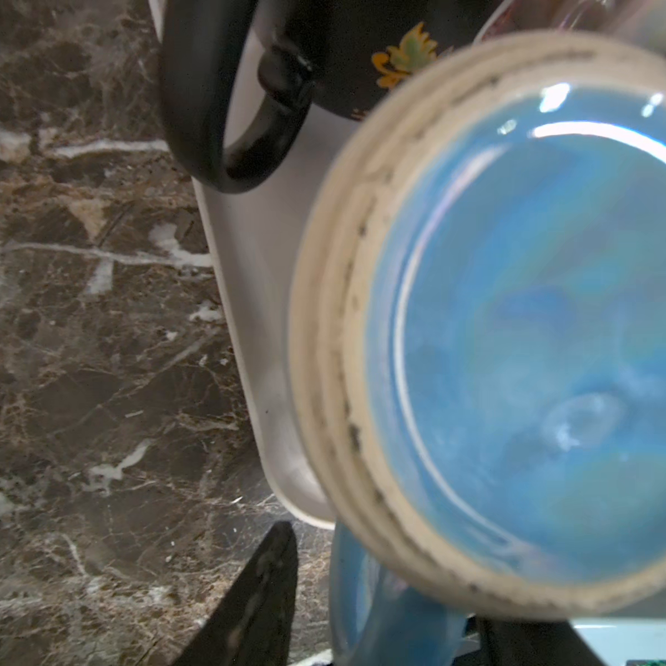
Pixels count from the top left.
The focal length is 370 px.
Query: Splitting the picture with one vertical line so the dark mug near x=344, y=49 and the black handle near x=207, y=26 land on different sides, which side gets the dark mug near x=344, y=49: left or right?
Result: Right
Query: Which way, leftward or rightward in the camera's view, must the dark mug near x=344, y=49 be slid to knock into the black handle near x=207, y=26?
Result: Leftward
